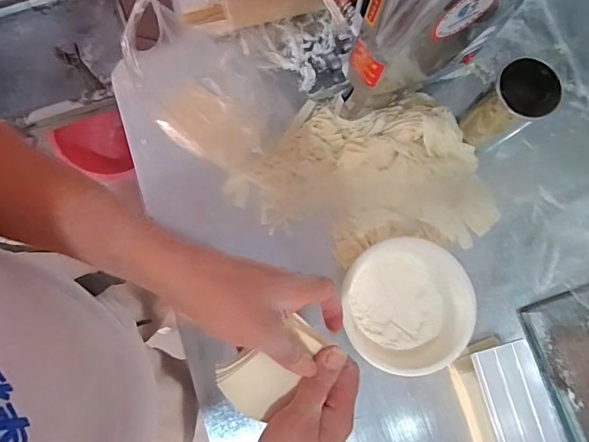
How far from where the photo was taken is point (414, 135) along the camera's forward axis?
0.639 meters

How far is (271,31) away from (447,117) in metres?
0.342

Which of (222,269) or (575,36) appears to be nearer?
(222,269)

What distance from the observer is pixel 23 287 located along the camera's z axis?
1.115ft

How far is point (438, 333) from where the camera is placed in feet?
2.087

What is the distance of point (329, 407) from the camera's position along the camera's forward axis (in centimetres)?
34.2

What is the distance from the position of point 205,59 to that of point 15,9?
2.235ft

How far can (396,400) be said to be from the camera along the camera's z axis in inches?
25.21

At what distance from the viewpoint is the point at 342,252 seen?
26.19 inches

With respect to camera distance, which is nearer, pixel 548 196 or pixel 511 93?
pixel 511 93

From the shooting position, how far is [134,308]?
0.629 meters

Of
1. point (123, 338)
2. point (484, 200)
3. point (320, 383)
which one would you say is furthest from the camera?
point (484, 200)

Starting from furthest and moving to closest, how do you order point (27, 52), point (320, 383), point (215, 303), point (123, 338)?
point (27, 52) → point (123, 338) → point (320, 383) → point (215, 303)

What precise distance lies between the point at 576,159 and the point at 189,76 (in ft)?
2.262

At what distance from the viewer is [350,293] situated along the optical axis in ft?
2.088

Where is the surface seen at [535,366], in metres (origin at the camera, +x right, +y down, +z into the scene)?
(0.374, 0.226, 0.639)

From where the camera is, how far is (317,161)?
2.193 feet

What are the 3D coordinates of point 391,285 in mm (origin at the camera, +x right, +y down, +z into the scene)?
(154, 103, 651)

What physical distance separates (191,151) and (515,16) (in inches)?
24.97

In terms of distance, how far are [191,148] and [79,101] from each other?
426 millimetres

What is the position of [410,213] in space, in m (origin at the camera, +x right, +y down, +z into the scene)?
(0.192, -0.012, 0.681)

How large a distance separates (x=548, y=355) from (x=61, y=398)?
667 millimetres
